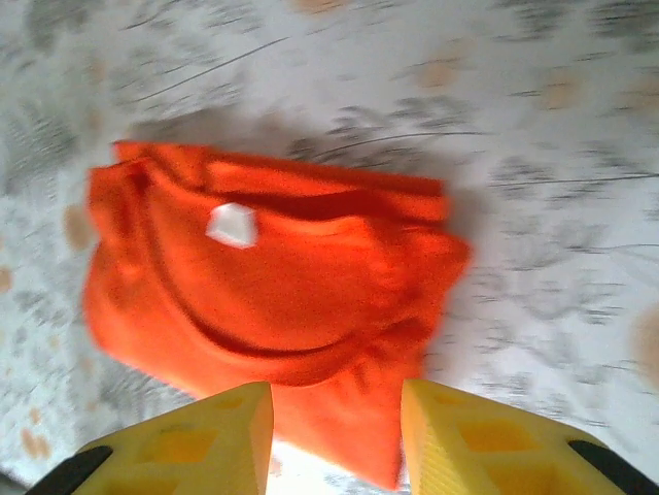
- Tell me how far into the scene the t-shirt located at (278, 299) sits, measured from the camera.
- Around 187 mm.
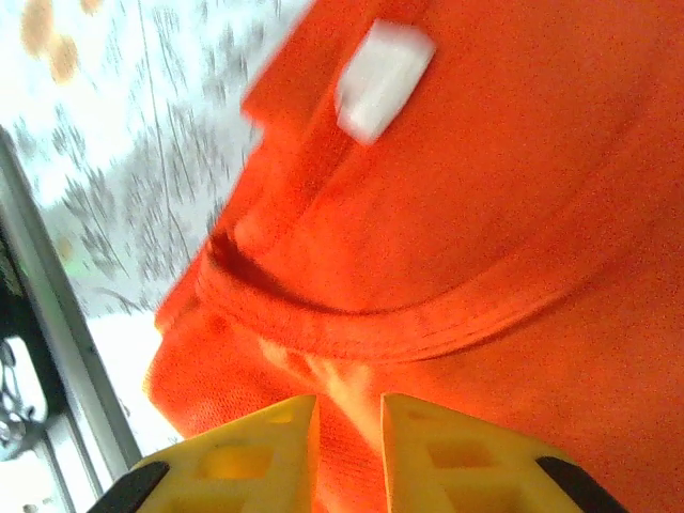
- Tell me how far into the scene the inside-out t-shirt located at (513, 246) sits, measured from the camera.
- Around 104 mm.
